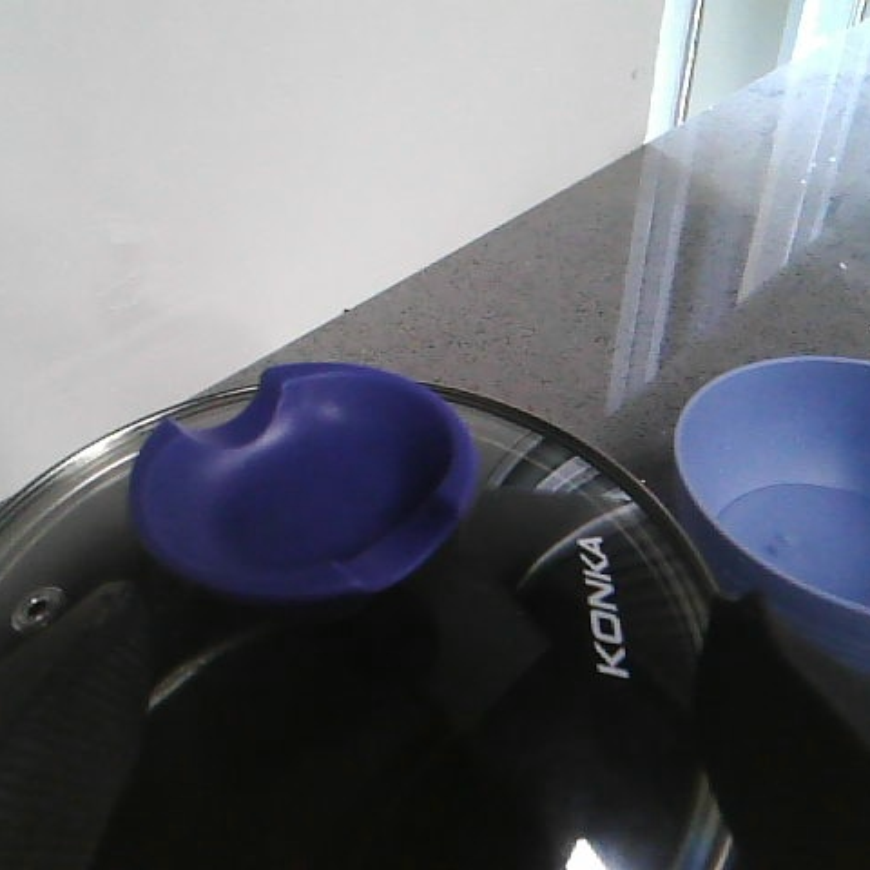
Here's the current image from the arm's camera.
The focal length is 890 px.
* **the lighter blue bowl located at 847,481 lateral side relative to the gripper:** Right
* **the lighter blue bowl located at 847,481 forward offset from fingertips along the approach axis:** 27.8 centimeters
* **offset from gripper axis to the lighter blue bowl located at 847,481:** Right: 19.8 centimeters / down: 11.1 centimeters
